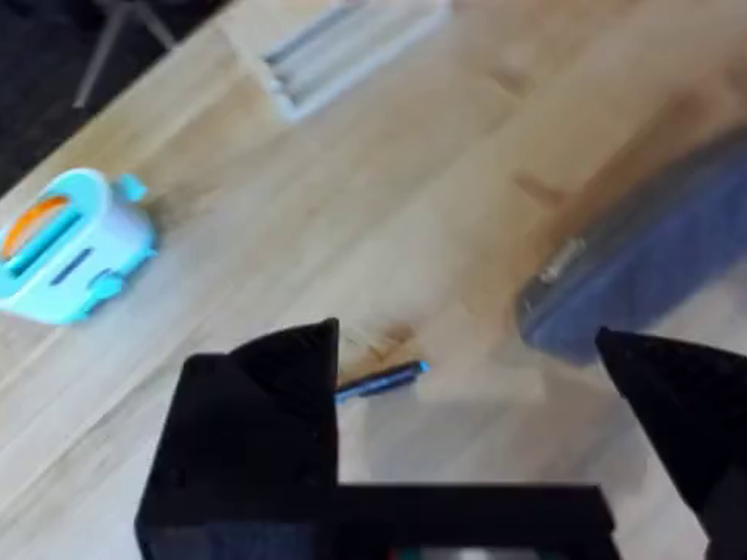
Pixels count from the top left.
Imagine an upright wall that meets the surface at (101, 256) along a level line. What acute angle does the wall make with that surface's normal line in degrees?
78
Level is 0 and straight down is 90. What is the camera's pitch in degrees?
72
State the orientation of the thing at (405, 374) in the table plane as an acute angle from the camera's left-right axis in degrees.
18
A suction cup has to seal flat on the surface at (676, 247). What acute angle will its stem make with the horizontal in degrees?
26
